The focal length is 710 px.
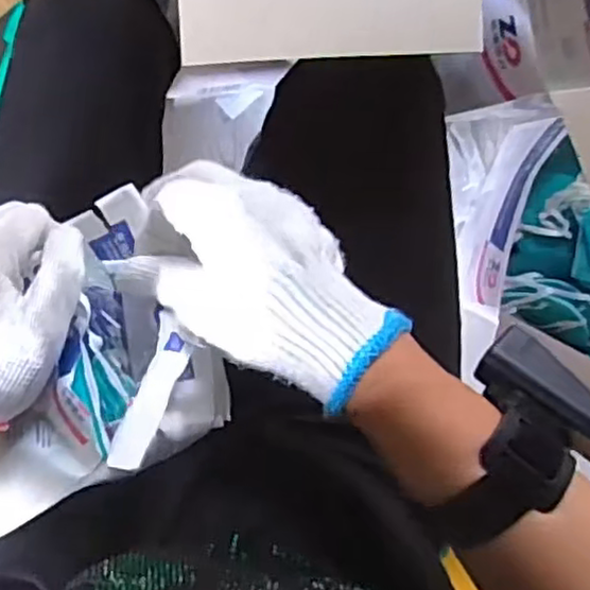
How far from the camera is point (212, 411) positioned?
1.202 ft

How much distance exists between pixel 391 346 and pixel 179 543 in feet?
0.465

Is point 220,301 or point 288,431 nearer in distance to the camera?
point 220,301

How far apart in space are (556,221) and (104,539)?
73.3 centimetres

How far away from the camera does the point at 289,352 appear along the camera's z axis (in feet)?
1.101

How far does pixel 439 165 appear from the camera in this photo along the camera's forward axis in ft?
1.762

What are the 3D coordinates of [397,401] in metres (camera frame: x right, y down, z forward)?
(0.044, 0.047, 0.329)

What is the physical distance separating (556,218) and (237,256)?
67.6 cm

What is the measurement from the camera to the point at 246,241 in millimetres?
341

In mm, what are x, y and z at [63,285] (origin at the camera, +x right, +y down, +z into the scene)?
(-113, -4, 335)

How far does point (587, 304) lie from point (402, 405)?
0.676 metres

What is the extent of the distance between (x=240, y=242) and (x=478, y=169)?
775 mm

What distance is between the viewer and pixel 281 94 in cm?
54.8

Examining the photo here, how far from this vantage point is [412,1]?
1.386 ft

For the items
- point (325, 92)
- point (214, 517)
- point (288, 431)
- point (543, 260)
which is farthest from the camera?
point (543, 260)

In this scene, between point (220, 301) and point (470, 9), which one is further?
point (470, 9)

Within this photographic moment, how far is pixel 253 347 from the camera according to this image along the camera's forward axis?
1.121 ft

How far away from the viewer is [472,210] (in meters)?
1.045

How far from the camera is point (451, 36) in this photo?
0.422 m

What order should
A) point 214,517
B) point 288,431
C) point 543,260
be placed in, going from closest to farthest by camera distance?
point 214,517, point 288,431, point 543,260

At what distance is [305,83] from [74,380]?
298 millimetres

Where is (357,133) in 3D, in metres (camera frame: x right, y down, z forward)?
(0.044, -0.120, 0.528)

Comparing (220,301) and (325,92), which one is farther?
(325,92)
